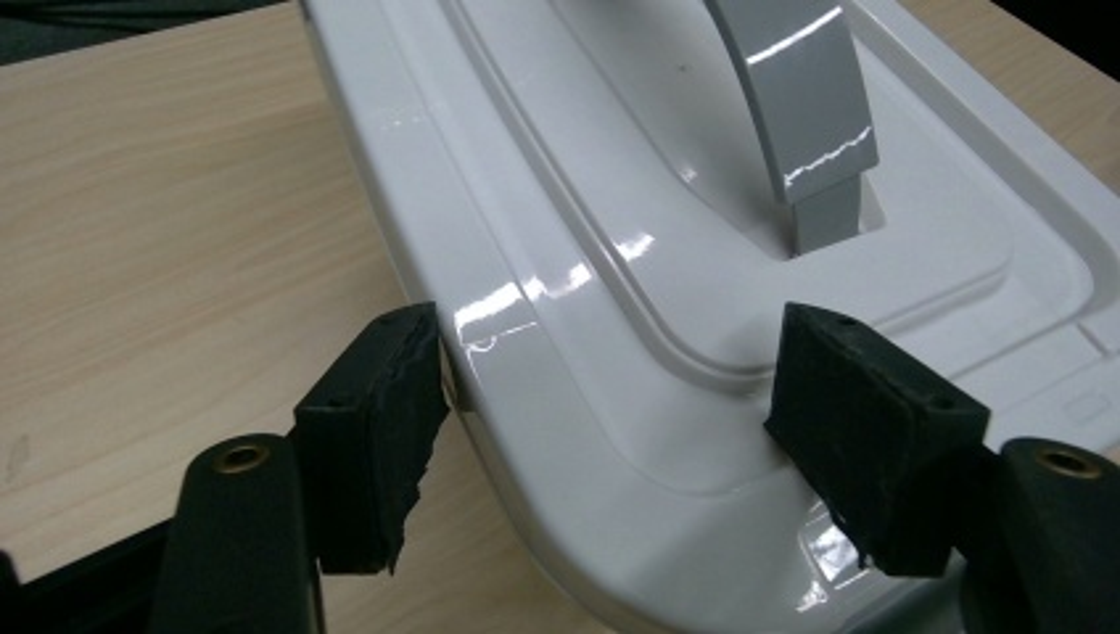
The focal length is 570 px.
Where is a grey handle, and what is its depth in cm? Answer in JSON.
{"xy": [806, 120], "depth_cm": 12.1}
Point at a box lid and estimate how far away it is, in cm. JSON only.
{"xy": [556, 357], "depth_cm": 10.3}
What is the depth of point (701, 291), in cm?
12.7
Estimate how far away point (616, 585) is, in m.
0.083
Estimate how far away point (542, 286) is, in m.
0.117
